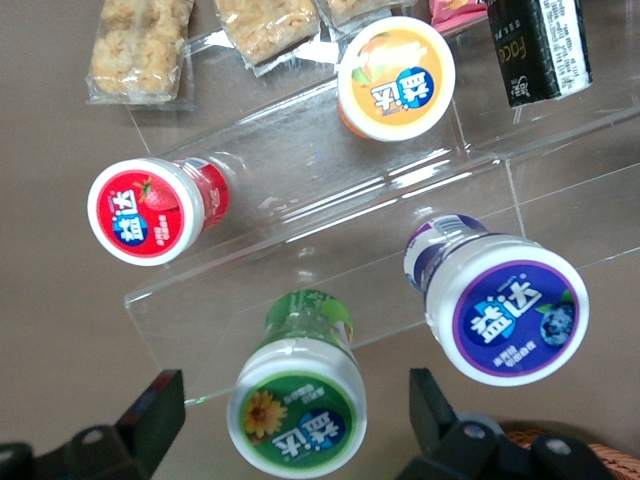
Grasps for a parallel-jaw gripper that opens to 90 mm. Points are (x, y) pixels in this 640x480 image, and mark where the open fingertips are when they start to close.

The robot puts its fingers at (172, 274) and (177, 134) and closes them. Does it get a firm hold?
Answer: Yes

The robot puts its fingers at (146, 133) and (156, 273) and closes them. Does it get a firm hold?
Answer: Yes

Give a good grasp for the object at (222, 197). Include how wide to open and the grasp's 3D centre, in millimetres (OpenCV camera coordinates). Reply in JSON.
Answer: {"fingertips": [[140, 141], [189, 268]], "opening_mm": 77, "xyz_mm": [-92, -19, 223]}

